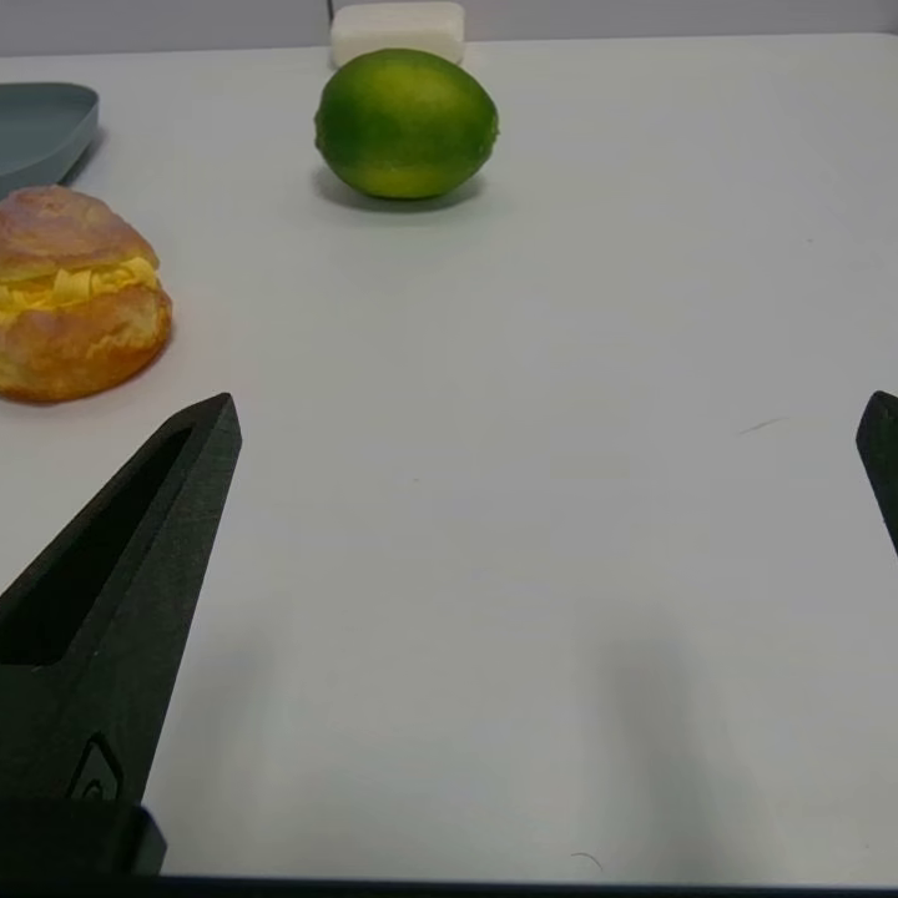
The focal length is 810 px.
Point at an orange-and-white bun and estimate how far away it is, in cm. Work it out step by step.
Location: (56, 297)
Edges: (43, 188), (72, 398)
Span in pixels = sqrt((72 - 43)**2 + (398 - 188)**2) = 212 px
Physical span ~ 7.4 cm
Distance = focal length * physical span / span in pixels = 810 * 7.4 / 212 = 28.3 cm
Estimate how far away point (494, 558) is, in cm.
23.5
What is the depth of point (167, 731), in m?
0.197
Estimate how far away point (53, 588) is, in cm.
8.4
